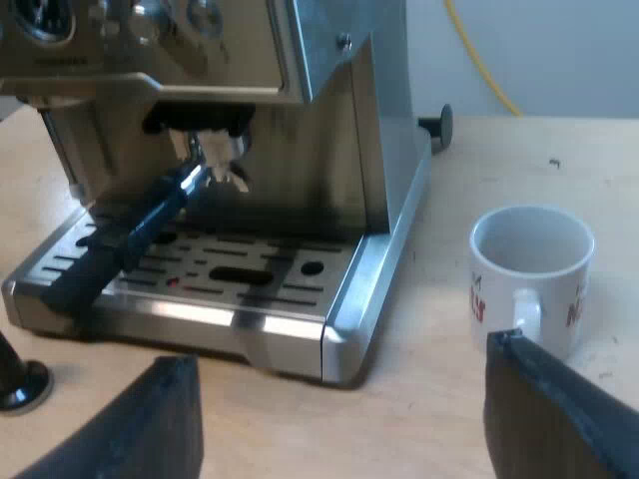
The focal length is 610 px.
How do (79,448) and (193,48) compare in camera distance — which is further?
(193,48)

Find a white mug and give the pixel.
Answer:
(530,268)

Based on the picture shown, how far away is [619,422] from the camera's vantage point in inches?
3.17

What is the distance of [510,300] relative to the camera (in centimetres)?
41.1

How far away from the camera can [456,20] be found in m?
1.150

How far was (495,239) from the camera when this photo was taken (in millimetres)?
464

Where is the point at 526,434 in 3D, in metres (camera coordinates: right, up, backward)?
(0.032, -0.030, -0.099)

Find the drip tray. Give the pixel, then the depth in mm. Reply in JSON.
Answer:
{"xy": [231, 279], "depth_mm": 500}

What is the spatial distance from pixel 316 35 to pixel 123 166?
0.967 ft

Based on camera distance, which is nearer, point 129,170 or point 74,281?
point 74,281

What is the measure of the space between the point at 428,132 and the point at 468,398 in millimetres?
349

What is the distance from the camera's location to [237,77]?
13.27 inches

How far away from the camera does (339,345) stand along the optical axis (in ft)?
1.430

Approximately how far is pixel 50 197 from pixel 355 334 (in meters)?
0.484

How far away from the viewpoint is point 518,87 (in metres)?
1.189

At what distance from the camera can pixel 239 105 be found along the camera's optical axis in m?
0.425

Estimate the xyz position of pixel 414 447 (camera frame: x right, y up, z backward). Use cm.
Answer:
(5.9, -13.5, -42.0)

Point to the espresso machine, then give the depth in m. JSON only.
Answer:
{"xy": [300, 120], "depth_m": 0.479}

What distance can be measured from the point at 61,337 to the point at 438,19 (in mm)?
912

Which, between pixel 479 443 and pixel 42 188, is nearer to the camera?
pixel 479 443
